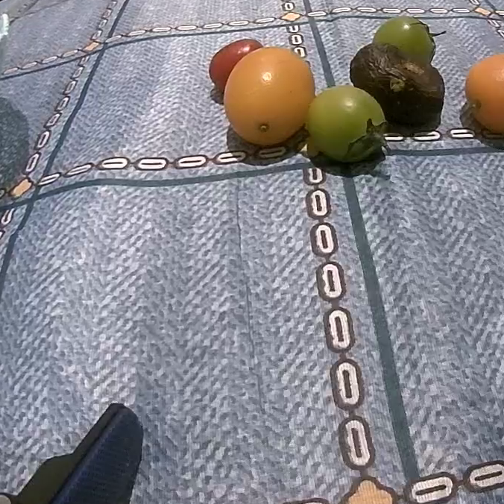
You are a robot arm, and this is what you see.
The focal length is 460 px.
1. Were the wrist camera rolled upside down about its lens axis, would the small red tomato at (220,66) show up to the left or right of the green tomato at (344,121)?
right
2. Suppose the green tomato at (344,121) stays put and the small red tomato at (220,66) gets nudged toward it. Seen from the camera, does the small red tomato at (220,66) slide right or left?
right
